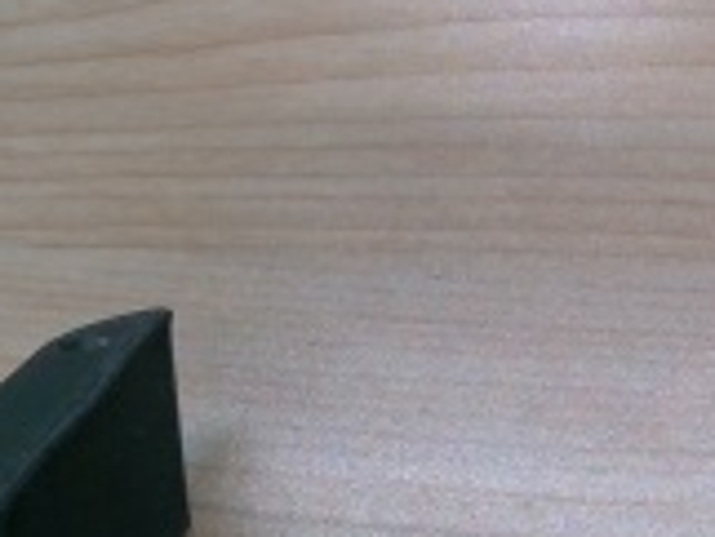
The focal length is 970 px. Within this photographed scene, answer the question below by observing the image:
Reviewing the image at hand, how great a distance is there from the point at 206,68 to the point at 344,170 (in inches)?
1.06

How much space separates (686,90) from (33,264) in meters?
0.088

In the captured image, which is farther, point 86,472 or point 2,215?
point 2,215

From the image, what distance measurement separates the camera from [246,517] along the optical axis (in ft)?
0.343

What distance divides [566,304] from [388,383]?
0.077ft

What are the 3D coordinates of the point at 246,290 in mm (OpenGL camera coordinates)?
(-13, -3, -120)

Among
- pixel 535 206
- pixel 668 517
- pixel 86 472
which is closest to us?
pixel 86 472

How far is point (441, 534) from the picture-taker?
0.101m

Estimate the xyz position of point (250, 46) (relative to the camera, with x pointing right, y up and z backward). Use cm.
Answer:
(-1.5, 3.1, -14.1)

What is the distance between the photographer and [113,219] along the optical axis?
127mm

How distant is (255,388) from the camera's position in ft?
0.370

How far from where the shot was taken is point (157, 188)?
129 millimetres

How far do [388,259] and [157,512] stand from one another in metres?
0.045

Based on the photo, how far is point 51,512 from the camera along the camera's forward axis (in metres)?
0.069

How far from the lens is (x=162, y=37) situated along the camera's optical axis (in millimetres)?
143

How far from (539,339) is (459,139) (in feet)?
0.103

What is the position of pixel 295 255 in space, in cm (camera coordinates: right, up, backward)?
(-0.7, 0.2, -12.2)

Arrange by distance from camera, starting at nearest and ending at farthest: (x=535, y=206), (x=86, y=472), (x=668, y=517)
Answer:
1. (x=86, y=472)
2. (x=668, y=517)
3. (x=535, y=206)

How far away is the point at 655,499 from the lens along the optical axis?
101 mm

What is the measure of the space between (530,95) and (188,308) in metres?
0.054

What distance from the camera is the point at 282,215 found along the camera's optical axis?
12.5 cm

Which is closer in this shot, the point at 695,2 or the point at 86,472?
the point at 86,472
